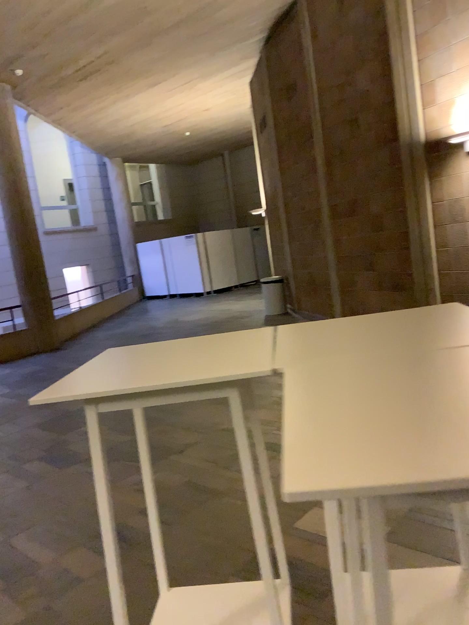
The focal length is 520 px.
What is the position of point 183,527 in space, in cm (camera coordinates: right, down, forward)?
(-27, 120, 279)

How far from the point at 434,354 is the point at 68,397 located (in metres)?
0.88

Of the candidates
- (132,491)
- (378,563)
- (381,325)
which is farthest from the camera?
(132,491)

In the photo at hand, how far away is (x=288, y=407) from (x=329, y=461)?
0.75ft

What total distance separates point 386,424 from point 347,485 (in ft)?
0.60

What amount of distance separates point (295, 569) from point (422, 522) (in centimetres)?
64

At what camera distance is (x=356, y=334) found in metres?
1.40

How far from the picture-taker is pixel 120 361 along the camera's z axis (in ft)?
4.94

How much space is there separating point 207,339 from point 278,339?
0.28 meters

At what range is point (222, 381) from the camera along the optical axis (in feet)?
4.15

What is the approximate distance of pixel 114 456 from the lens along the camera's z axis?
13.6ft

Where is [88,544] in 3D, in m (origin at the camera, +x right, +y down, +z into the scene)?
(-0.78, 1.29, 2.80)

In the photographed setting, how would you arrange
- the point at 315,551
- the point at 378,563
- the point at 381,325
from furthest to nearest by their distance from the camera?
the point at 315,551
the point at 381,325
the point at 378,563

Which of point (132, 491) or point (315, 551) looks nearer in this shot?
point (315, 551)

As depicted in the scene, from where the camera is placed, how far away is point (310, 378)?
1.06 metres

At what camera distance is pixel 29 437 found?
15.1 feet

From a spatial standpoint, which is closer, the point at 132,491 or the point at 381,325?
the point at 381,325

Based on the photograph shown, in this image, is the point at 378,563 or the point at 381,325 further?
the point at 381,325

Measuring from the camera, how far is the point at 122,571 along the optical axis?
8.04ft

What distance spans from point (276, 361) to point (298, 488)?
656 millimetres

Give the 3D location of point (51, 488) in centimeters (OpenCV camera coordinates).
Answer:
(-124, 124, 353)

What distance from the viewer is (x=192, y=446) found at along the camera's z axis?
393 centimetres

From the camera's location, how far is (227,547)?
2.56m
